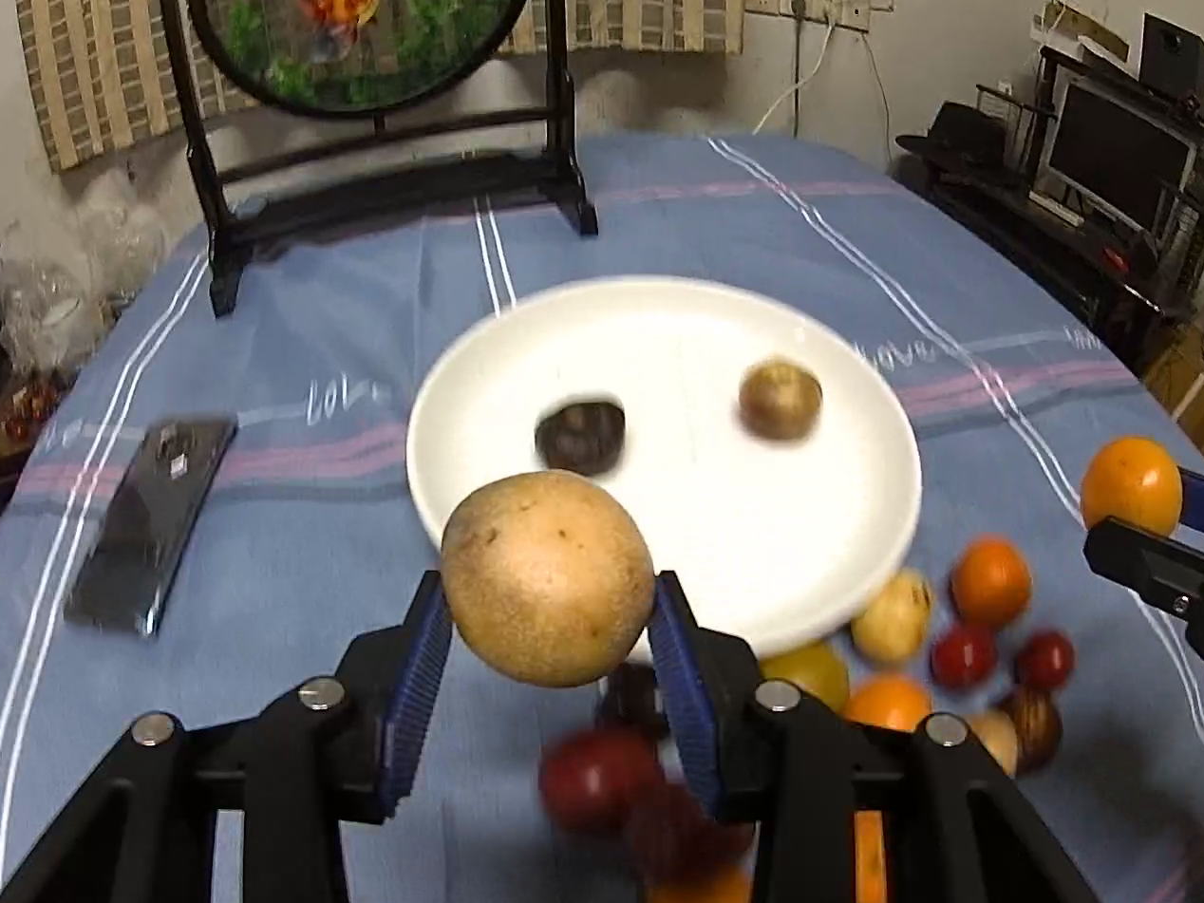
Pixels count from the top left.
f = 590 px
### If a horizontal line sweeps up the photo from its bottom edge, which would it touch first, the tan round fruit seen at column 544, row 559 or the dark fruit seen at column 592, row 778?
the dark fruit

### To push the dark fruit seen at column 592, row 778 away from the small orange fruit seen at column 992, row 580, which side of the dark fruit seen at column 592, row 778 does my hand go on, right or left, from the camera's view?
right

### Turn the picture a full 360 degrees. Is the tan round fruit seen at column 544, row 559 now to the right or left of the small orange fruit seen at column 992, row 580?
left

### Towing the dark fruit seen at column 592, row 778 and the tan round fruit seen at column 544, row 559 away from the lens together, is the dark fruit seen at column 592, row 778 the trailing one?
no

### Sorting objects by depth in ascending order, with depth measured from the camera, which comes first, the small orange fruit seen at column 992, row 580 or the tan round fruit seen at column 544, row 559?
the tan round fruit

